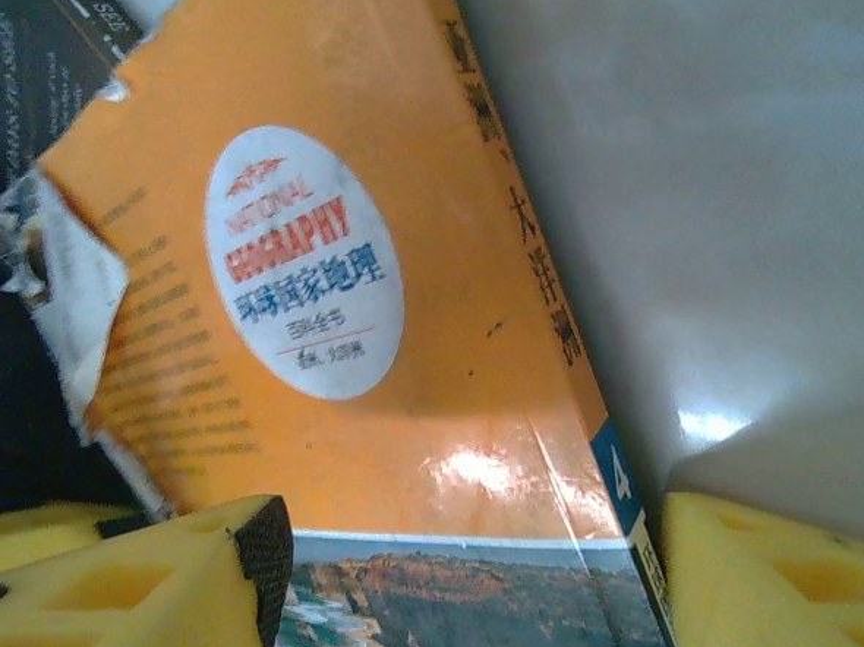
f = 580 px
- How far do I need to slide sideways to line up with the orange paperback book (millimeters)?
- left 22mm
- What distance along the pointing axis separates the jaws from the orange paperback book (millimeters)?
- roughly 19mm
- How much should the hand move up or down, in its own frame, to line up with the orange paperback book (millimeters)?
- up 24mm
